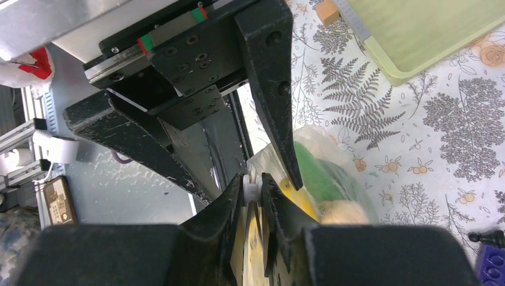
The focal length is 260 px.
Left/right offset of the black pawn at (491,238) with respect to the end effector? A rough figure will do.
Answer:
The left/right displacement of the black pawn at (491,238) relative to the tool tip is 0.29 meters to the right.
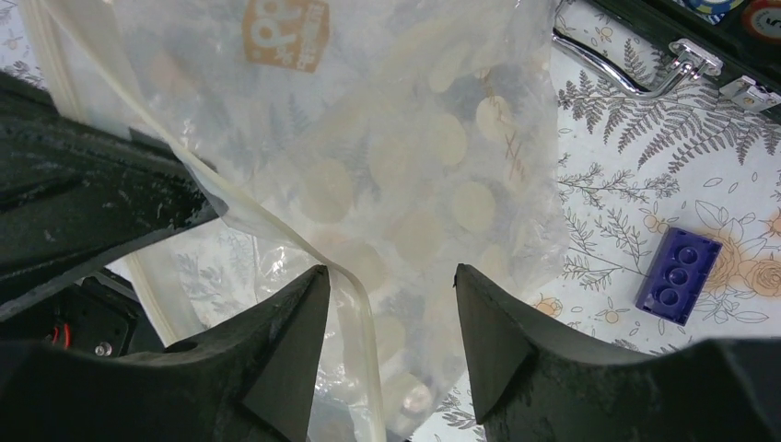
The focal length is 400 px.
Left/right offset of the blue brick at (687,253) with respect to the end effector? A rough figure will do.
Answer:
The left/right displacement of the blue brick at (687,253) relative to the tool tip is 0.21 meters to the right.
